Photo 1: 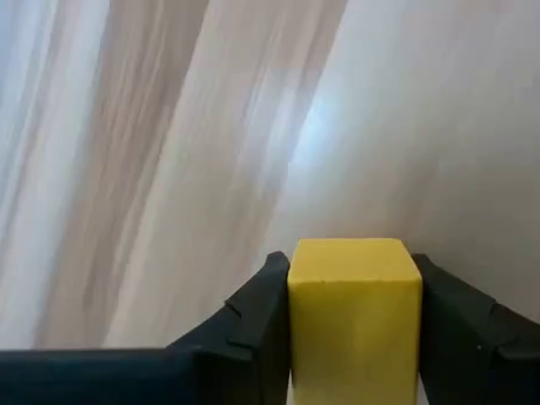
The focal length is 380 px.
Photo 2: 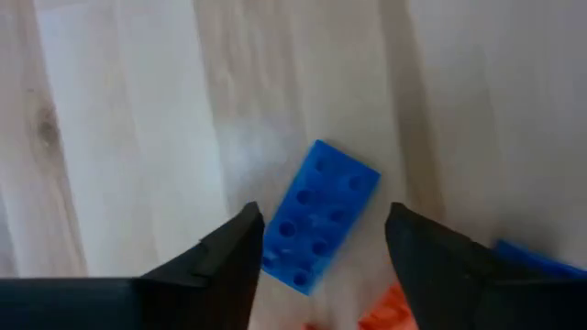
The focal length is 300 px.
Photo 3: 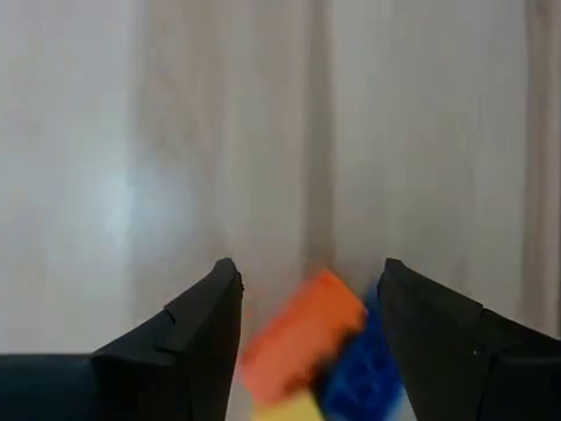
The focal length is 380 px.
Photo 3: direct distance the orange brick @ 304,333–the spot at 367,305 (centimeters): 4
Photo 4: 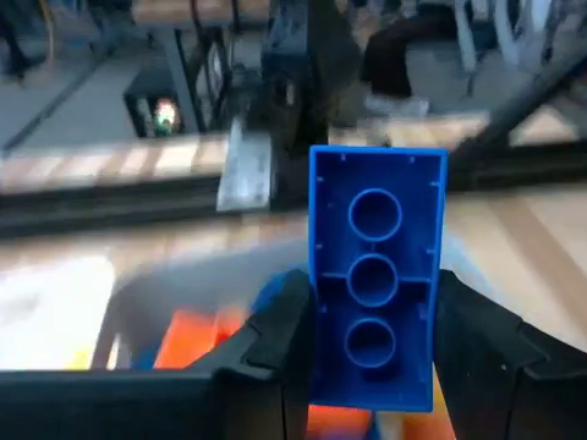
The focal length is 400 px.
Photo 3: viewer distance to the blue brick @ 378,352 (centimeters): 17
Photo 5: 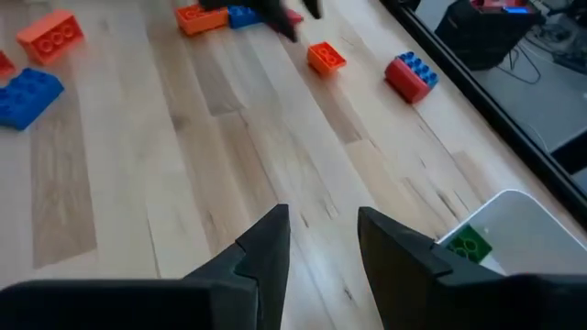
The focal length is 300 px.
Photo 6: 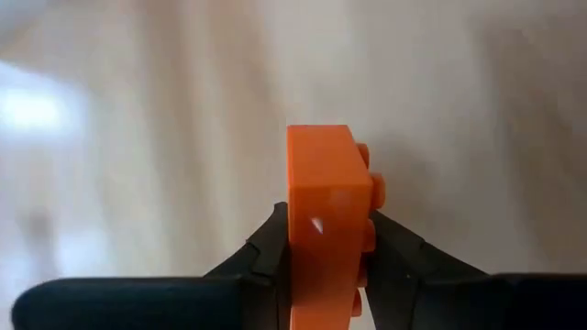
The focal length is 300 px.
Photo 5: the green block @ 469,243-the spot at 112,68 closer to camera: green block @ 469,243
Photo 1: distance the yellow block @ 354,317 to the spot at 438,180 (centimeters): 5
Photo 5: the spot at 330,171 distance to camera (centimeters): 33
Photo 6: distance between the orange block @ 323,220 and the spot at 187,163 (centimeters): 10
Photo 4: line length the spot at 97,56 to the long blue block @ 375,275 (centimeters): 513
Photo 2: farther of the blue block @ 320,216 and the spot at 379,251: spot at 379,251
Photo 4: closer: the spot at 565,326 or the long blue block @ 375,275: long blue block @ 375,275
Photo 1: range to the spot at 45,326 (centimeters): 16
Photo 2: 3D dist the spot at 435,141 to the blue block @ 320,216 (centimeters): 7
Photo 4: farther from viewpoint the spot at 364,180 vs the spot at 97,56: spot at 97,56
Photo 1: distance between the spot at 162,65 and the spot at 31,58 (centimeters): 5
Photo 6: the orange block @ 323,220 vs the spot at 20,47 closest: orange block @ 323,220
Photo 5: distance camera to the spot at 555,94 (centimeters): 190
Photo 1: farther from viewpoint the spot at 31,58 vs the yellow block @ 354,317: spot at 31,58
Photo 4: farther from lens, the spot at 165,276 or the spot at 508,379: spot at 165,276
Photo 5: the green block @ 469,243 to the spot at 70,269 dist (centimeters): 36
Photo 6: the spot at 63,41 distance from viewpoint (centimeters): 19
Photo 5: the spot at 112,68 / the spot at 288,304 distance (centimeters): 34
